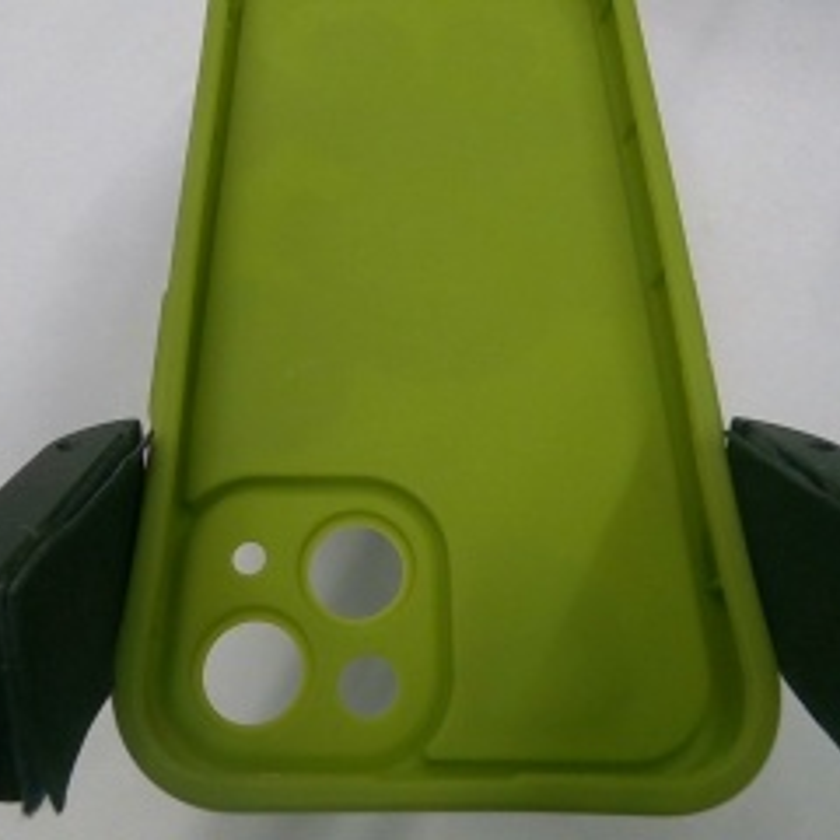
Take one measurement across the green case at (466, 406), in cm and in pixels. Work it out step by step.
True size ≈ 6.7 cm
Edge pixels: (152, 406), (715, 406)
Apparent size = 715 - 152 = 563 px
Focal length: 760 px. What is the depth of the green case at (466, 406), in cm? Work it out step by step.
Depth = focal length · true size / apparent size = 760 · 6.7 / 563 = 9.0 cm
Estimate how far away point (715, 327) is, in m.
0.183
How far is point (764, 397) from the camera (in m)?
0.174
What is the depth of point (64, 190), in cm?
22.0
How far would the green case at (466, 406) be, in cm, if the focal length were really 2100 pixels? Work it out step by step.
Depth = focal length · true size / apparent size = 2100 · 6.7 / 563 = 25.0 cm
